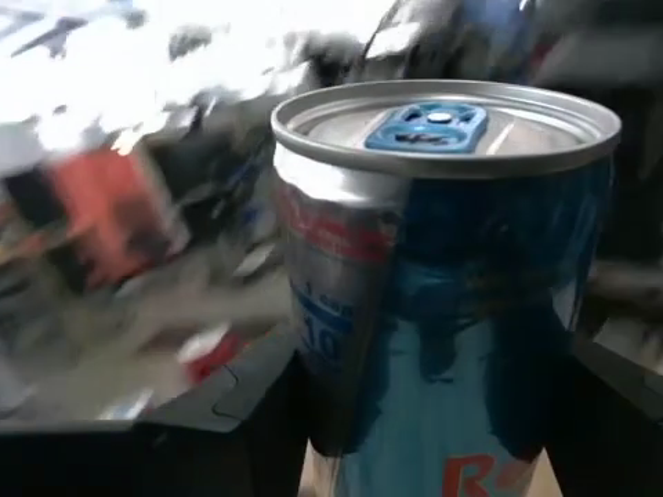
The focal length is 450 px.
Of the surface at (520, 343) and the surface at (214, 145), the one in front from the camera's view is the surface at (520, 343).
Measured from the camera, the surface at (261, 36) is 3.90 metres away.
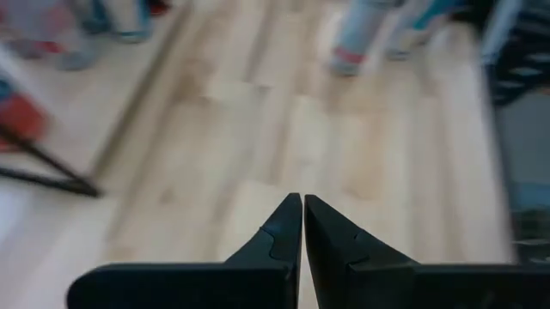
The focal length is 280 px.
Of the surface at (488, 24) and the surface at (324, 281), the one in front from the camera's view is the surface at (324, 281).
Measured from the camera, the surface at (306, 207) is 0.09 metres away.
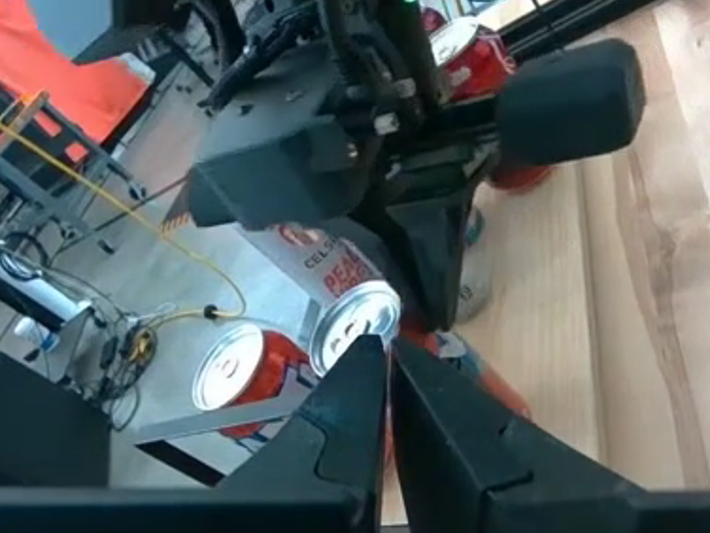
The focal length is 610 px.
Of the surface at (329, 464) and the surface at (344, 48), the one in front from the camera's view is the surface at (329, 464).
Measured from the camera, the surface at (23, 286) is 3.15 metres away.
